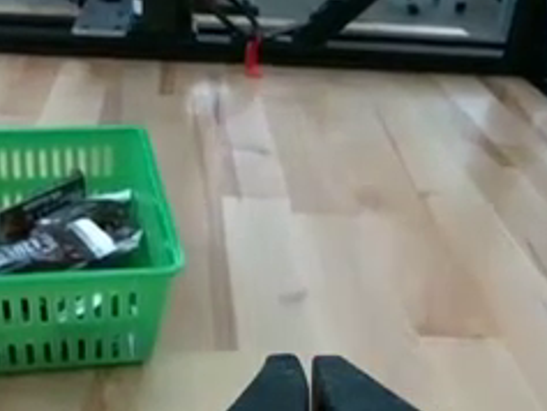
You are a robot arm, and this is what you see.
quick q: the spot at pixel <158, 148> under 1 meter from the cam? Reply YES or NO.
YES
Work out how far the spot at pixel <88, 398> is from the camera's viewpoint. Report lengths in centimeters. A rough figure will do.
30
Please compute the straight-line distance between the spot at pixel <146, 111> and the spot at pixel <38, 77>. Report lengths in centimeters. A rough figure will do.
11
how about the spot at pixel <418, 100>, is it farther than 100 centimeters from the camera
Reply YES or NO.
NO
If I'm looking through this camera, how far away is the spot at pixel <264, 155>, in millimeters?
516
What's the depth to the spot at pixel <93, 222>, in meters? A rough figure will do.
0.36
